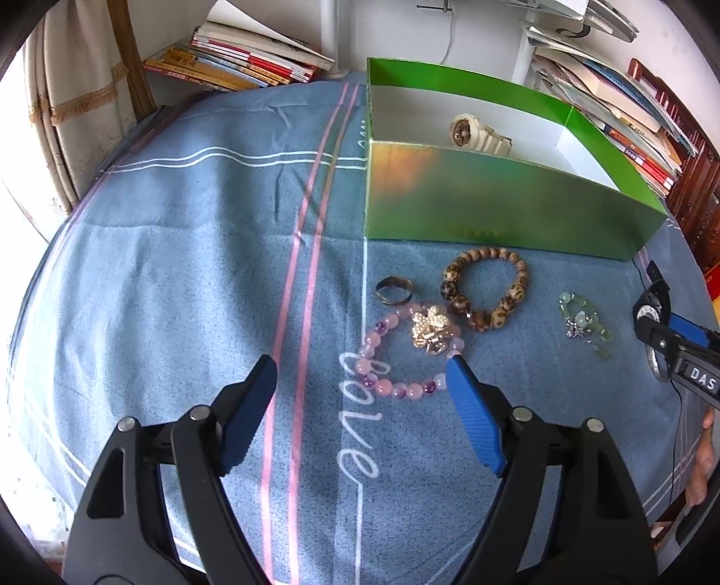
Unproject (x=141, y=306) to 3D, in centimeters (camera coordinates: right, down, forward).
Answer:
(-15.3, 1.4, 14.9)

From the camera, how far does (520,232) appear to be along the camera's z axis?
0.16 m

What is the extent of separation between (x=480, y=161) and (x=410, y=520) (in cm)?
17.9

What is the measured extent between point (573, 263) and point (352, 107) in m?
0.29

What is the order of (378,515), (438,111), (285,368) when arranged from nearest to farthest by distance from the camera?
1. (378,515)
2. (285,368)
3. (438,111)

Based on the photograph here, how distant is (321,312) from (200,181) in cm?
17.8

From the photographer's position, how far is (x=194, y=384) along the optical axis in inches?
4.99

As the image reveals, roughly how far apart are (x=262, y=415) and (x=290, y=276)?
0.300ft

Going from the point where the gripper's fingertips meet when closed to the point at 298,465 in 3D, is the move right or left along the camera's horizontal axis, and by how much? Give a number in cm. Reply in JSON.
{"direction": "left", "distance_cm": 2.9}

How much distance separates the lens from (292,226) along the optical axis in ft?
0.60

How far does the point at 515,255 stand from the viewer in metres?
0.17

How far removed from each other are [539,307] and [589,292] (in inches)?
2.46

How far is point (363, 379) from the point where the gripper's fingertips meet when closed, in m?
0.01

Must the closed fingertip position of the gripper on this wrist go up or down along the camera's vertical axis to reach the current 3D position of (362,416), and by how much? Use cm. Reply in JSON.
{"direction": "down", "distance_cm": 2.8}

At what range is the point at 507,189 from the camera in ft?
0.44

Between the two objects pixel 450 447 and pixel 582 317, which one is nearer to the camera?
pixel 450 447

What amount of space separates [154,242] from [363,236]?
0.557ft

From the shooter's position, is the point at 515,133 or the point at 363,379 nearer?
the point at 363,379

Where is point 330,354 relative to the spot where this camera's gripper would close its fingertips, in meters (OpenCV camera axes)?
(-0.015, 0.001, 0.010)

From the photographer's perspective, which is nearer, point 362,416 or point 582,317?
point 362,416

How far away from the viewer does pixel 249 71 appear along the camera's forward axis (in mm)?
301

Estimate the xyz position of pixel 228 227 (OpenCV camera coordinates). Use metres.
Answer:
(-0.094, -0.042, 0.180)

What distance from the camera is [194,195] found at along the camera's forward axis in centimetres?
20.4

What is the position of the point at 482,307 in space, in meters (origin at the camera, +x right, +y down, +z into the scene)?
(0.074, 0.013, 0.155)

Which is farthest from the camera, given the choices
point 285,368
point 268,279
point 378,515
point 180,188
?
point 180,188

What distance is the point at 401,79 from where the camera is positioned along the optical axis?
0.24 meters

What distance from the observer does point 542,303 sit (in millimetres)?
158
